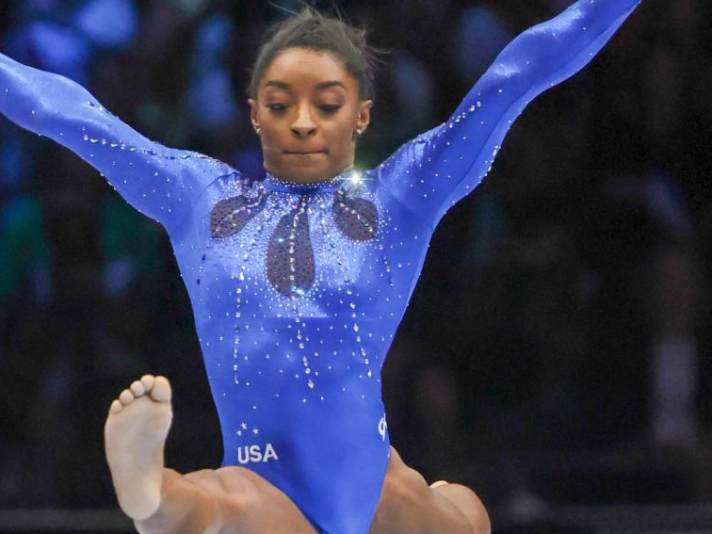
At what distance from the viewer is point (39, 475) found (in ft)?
42.0

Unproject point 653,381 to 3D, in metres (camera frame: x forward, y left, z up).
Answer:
(13.48, -1.13, -0.44)

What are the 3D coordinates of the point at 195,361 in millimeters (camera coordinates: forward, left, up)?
(13359, 606, -355)

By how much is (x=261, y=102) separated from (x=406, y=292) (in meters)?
0.52

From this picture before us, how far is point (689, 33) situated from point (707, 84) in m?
0.26

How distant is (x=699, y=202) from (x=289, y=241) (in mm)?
6633

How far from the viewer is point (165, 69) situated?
14.0 m

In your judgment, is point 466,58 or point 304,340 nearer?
point 304,340

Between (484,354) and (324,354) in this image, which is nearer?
(324,354)

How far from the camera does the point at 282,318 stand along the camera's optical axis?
739cm

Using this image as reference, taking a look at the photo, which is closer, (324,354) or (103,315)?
(324,354)

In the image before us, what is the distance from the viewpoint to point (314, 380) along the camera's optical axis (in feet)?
24.0

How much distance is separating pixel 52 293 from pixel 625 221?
225 centimetres

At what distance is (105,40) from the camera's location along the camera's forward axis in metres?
14.2

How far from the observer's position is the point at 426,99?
13.7m

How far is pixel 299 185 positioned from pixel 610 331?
5.89 meters

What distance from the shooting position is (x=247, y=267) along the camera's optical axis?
7.50 metres

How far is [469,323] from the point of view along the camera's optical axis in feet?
43.5

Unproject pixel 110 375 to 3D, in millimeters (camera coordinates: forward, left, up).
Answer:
(12920, 896, -395)

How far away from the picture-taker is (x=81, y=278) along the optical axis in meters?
13.4

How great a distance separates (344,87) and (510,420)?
5.75 metres
